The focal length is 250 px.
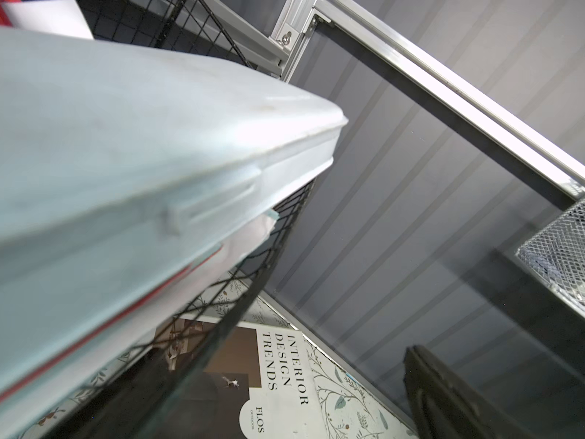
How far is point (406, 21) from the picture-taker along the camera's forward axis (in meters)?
0.337

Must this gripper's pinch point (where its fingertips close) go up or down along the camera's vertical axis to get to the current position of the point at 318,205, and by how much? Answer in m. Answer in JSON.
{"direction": "up", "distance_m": 0.075}

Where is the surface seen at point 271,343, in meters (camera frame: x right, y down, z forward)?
(-0.034, 0.189, 0.398)

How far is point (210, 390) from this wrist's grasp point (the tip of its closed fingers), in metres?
0.274

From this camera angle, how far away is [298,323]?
522 millimetres

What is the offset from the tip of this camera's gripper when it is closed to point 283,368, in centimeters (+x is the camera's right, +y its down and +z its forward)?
(-1.1, 16.4, 28.3)

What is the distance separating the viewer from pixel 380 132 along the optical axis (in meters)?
0.387

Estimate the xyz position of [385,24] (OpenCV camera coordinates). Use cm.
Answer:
(12.2, -24.2, 33.1)

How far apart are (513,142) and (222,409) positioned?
1.547ft

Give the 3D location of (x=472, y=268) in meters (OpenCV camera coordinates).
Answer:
(0.288, 0.073, 0.405)

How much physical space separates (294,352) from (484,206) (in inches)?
14.20

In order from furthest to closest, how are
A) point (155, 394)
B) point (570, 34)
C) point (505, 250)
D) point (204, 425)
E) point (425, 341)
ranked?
1. point (425, 341)
2. point (505, 250)
3. point (570, 34)
4. point (204, 425)
5. point (155, 394)

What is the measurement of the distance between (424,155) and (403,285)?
21.4cm

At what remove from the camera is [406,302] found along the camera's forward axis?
45.6 cm

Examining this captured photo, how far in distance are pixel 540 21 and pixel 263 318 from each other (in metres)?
0.556

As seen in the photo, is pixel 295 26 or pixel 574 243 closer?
pixel 574 243

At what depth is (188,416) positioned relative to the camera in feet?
0.893

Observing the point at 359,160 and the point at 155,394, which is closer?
the point at 155,394

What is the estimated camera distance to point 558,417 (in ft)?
1.417

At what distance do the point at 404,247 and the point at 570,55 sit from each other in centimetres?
29.3

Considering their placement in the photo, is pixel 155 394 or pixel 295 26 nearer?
pixel 155 394

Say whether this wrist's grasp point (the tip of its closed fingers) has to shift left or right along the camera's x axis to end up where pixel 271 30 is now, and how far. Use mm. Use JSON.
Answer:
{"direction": "left", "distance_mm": 29}

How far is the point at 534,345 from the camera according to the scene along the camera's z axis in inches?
16.15

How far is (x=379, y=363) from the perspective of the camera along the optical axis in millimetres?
515

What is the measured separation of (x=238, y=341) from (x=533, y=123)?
0.488 m

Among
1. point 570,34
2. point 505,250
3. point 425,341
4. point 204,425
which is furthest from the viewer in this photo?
point 425,341

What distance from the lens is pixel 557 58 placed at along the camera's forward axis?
0.307 metres
